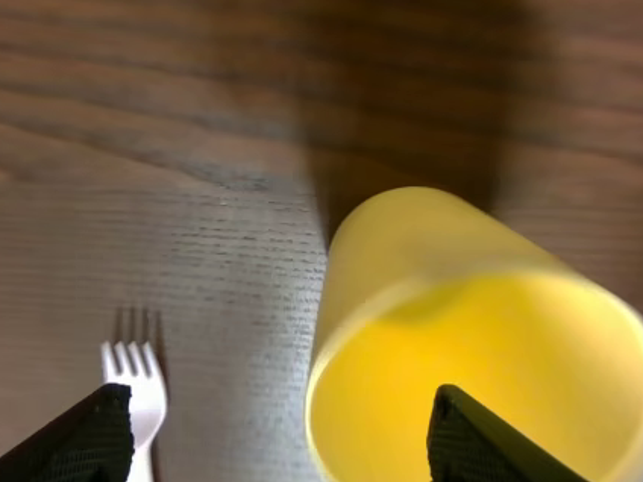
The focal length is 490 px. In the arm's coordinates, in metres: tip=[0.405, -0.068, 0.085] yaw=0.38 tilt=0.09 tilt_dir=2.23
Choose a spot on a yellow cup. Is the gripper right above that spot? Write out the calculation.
Yellow cup: pixel (455, 306)
Where the gripper would land: (276, 239)
Offset right in the image ≈ 0.061 m
Offset up in the image ≈ -0.016 m
Image right, in the arm's axes = (cos(yaw), sin(yaw)) = (cos(0.38), sin(0.38)) = (0.929, 0.371)
Image up, in the arm's axes = (-sin(yaw), cos(yaw)) = (-0.371, 0.929)
Move = offset right × image right + offset up × image up = 0.061 × (0.929, 0.371) + (-0.016) × (-0.371, 0.929) = (0.063, 0.008) m
Goal = tip + move = (0.405, -0.068) + (0.063, 0.008) = (0.468, -0.060) m
Distance to move = √(0.063² + 0.008²) = 0.064 m
Lined up (within 0.02 m)? 0.064 ≥ 0.02, so no
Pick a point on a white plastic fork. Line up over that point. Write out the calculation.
White plastic fork: pixel (132, 367)
Where the gripper would land: (276, 239)
Offset right in the image ≈ -0.059 m
Offset up in the image ≈ -0.058 m
Image right, in the arm's axes = (cos(yaw), sin(yaw)) = (cos(0.38), sin(0.38)) = (0.929, 0.371)
Image up, in the arm's axes = (-sin(yaw), cos(yaw)) = (-0.371, 0.929)
Move = offset right × image right + offset up × image up = -0.059 × (0.929, 0.371) + (-0.058) × (-0.371, 0.929) = (-0.033, -0.076) m
Goal = tip + move = (0.405, -0.068) + (-0.033, -0.076) = (0.372, -0.144) m
Distance to move = √((-0.033)² + (-0.076)²) = 0.083 m
Lined up to begin with (within 0.02 m)? 0.083 ≥ 0.02, so no
